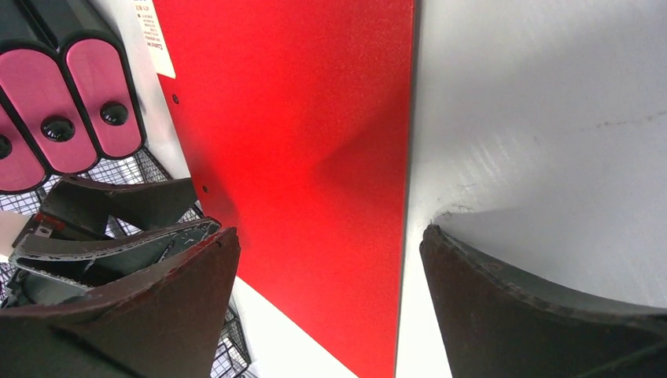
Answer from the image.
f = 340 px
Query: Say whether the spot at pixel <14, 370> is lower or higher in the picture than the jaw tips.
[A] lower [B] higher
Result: A
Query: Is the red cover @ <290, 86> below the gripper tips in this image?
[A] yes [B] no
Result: B
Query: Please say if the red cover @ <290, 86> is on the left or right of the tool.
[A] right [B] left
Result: B
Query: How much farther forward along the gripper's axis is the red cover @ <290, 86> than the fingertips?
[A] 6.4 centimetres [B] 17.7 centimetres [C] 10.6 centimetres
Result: A
